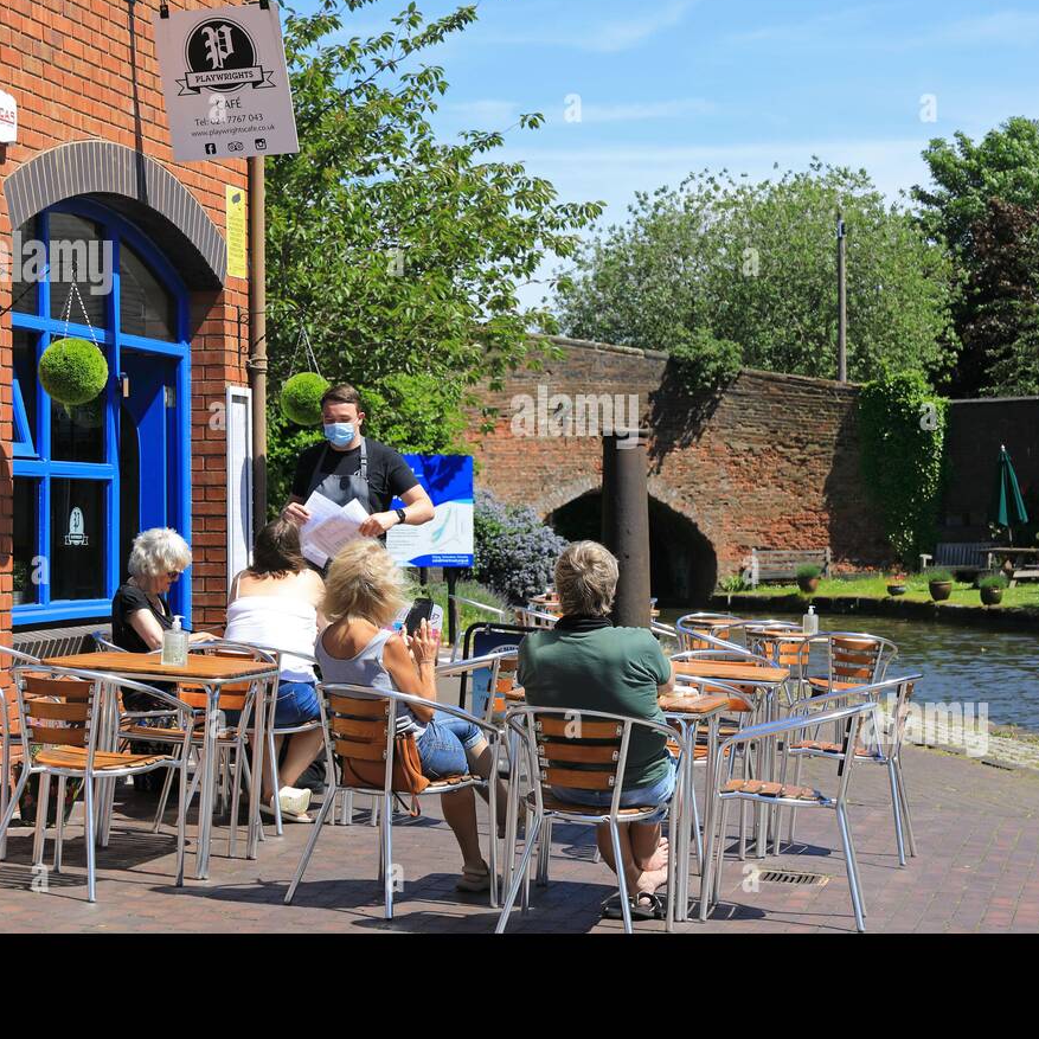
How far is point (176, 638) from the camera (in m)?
6.562
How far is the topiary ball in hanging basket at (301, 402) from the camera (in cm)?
1001.6
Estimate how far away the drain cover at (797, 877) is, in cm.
648.8
